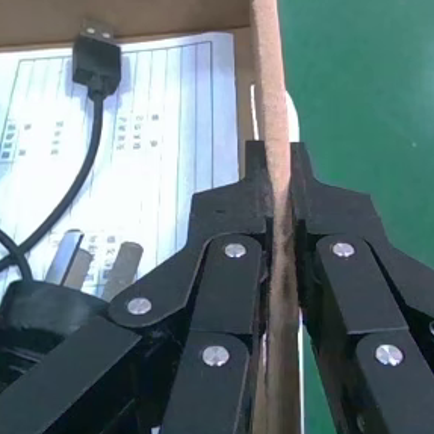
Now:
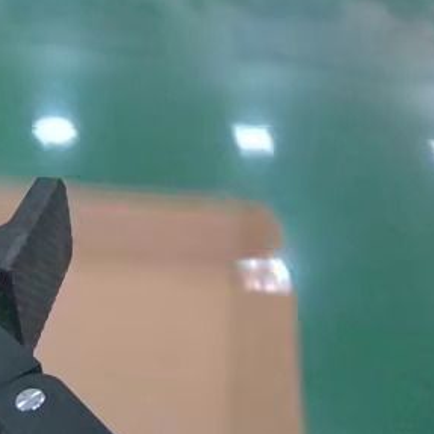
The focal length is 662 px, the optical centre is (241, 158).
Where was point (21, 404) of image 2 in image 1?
on the gripper
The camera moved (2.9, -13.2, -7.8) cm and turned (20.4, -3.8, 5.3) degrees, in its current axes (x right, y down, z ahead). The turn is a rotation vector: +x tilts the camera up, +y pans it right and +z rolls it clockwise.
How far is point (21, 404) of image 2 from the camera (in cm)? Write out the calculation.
Same point in image 1: it moves with the camera, so can't triangulate
Depth ≈ 8.1 cm
